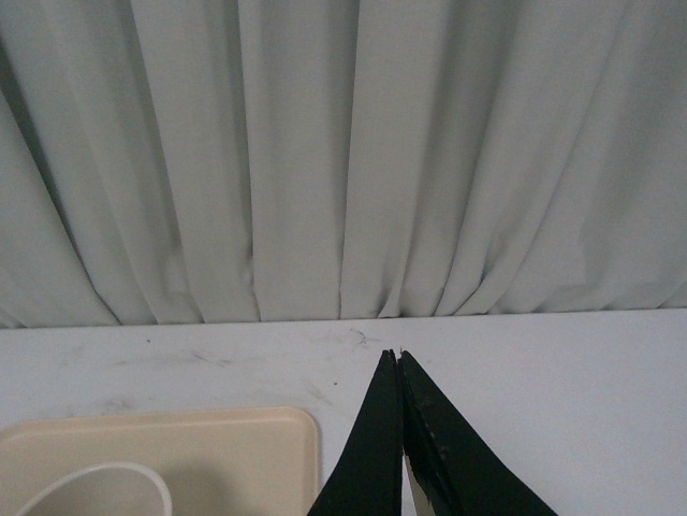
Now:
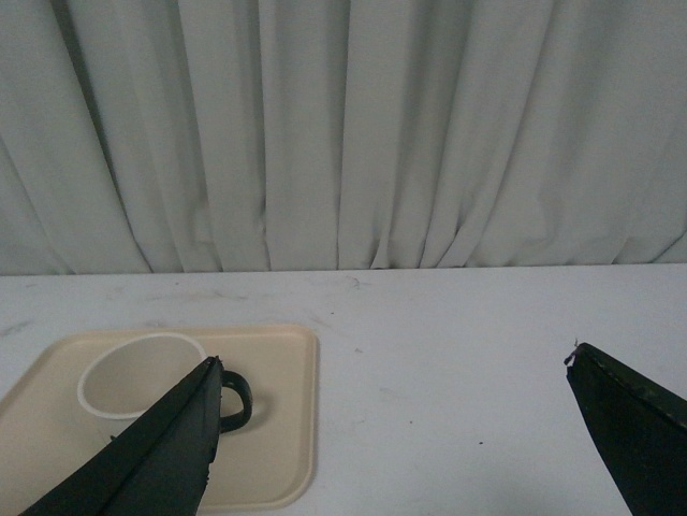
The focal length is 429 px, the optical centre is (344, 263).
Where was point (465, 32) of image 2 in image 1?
[505, 44]
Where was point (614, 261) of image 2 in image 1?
[660, 306]
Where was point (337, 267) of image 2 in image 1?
[339, 316]
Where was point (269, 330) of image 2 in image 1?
[259, 413]
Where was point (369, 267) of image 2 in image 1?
[377, 316]
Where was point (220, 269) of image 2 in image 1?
[201, 320]
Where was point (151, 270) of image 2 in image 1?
[119, 321]
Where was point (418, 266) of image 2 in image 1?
[433, 313]
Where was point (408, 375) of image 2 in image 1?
hidden
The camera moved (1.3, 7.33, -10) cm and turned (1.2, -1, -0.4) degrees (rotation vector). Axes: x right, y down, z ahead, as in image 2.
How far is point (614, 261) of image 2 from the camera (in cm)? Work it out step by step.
Match in image 1: (660, 306)
Lens distortion: small
Corrected for the turn = (660, 306) rotated by (-1.2, 1, 0.4) degrees = (672, 318)
Disparity in x = 672 - 614 = 58 px
Pixels from centre = 672 - 344 = 328 px
Depth = (focal length * move right - pixels from centre * move ahead) / disparity = (429 * 1.3 - 328 * (-10)) / 58 = (557.7 - (-3280)) / 58 = 3837.7 / 58 = 66.2 cm
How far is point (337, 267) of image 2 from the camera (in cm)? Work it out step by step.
Match in image 1: (339, 316)
Lens distortion: small
Corrected for the turn = (339, 316) rotated by (-1.2, 1, 0.4) degrees = (346, 325)
Disparity in y = 325 - 267 = 58 px
Pixels from centre = 325 - 263 = 62 px
Depth = (focal length * move down - pixels from centre * move ahead) / disparity = (429 * 7.33 - 62 * (-10)) / 58 = (3144.57 - (-620)) / 58 = 3764.57 / 58 = 64.9 cm
